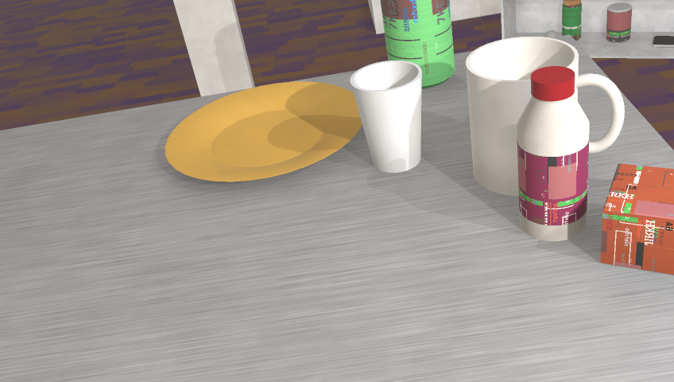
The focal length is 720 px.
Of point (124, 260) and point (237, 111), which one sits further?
point (237, 111)

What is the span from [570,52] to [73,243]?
47.0cm

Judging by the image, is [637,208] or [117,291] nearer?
[637,208]

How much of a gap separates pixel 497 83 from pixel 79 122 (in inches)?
21.82

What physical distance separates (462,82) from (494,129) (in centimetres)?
23.8

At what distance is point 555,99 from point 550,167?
50 mm

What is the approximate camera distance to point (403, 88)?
0.62 m

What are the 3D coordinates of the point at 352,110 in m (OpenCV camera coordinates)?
(0.017, -0.086, 0.768)

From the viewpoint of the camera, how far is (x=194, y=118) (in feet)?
2.67

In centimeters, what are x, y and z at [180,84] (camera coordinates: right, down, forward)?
(-57.8, -39.0, 264.8)

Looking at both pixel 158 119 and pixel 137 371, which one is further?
pixel 158 119

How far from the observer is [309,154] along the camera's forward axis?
2.330 ft

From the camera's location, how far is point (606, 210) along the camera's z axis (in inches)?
19.68

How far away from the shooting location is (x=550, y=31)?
239.0cm

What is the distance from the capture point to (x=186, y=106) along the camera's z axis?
883mm

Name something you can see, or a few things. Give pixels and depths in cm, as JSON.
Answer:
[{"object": "bottle", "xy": [552, 157], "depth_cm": 51.6}, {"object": "plate", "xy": [264, 131], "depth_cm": 78.3}, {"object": "cup", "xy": [390, 112], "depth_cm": 63.4}]

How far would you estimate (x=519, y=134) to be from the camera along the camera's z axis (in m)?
0.53

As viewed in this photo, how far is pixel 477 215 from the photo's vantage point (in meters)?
0.60
